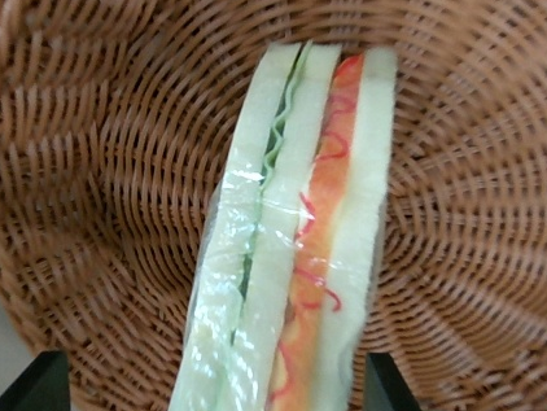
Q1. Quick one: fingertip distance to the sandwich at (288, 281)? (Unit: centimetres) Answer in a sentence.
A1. The distance separating the sandwich at (288, 281) from the fingertips is 4.1 centimeters.

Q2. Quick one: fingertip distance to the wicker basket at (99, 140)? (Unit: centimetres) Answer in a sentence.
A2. The distance separating the wicker basket at (99, 140) from the fingertips is 11.5 centimeters.

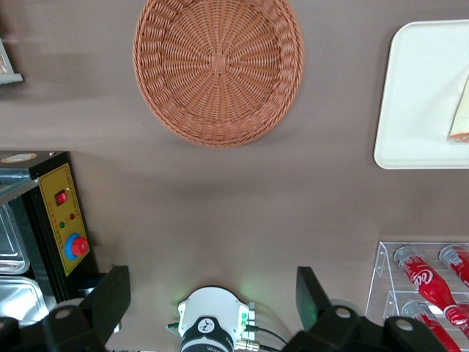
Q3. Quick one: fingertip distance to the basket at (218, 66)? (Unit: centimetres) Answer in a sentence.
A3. The distance separating the basket at (218, 66) from the fingertips is 44.3 centimeters.

